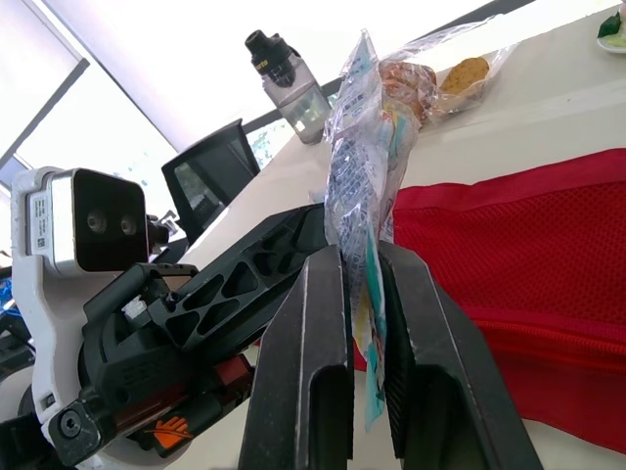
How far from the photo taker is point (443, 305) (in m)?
0.068

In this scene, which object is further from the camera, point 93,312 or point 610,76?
point 610,76

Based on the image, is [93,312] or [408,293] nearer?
[408,293]

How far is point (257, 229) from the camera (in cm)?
12.7

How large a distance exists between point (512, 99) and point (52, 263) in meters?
0.445

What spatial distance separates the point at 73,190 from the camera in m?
0.147

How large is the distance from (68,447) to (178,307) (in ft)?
0.153

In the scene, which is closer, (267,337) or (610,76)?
(267,337)

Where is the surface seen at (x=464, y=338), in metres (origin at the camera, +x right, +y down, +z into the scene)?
(0.025, 0.017, 0.063)

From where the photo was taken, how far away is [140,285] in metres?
0.129

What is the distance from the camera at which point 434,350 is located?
0.200ft

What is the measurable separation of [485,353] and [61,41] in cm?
155.6

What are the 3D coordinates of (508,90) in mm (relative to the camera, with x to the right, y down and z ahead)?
(220, -167, 433)

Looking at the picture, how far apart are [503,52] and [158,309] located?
501mm

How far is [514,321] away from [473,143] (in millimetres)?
241

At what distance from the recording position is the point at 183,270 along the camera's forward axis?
152 millimetres

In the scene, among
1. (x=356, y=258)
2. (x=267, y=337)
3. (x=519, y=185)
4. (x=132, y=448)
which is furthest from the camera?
(x=519, y=185)

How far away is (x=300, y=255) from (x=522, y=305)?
15.5 centimetres

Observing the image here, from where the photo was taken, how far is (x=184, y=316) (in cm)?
12.2

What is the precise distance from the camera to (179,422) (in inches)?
4.65

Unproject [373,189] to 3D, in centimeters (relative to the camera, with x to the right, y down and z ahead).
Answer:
(1.4, -1.1, 9.3)

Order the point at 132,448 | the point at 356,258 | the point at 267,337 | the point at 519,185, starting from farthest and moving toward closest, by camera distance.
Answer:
the point at 519,185 → the point at 132,448 → the point at 356,258 → the point at 267,337

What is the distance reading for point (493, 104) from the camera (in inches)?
16.96
